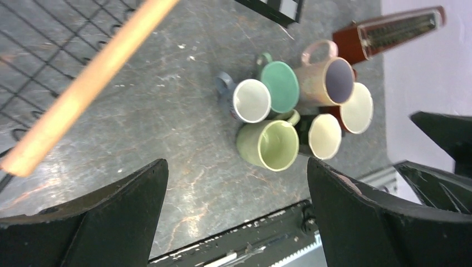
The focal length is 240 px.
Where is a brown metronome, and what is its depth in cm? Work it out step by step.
Position in the image: (389, 33)
Edge pixels: (384, 15), (397, 46)
Apparent size = sqrt((397 - 384)**2 + (46 - 15)**2) = 34 px
Actual size ~ 7.2 cm
Depth = focal length * actual size / apparent size = 240 * 7.2 / 34 = 50.8 cm
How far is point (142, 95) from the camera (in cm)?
38.3
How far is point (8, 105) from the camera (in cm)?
30.4
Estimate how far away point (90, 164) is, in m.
0.353
